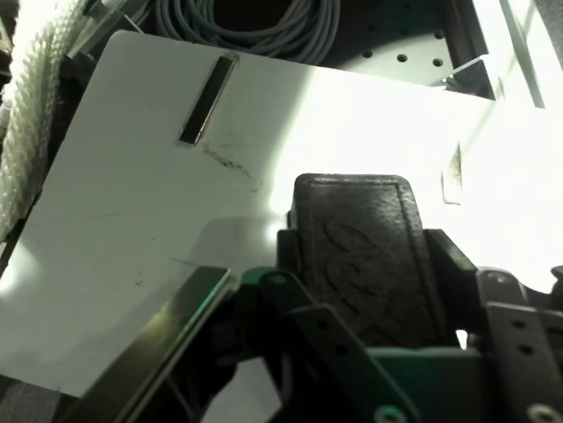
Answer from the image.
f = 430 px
From where the camera sits, does the dark strip located at (207, 100) lie nearer than the spot at pixel (317, 20)? yes
From where the camera sits, does the spot at pixel (294, 302) lie nearer than the spot at pixel (18, 173)? yes
From where the camera sits, does the white panel located at (136, 205) lie nearer than the spot at pixel (216, 296)? no
What's the camera depth reading for the spot at pixel (274, 117), in millimetres? 250 millimetres
What's the z-distance of the spot at pixel (263, 107) from the camera, in millimetres? 252 millimetres
Say the depth of the spot at pixel (396, 126). Answer in millimetres. 244 millimetres
Give an estimate of the distance between the white panel located at (136, 205) and the spot at pixel (216, 296). Answer in millimetres. 140 millimetres
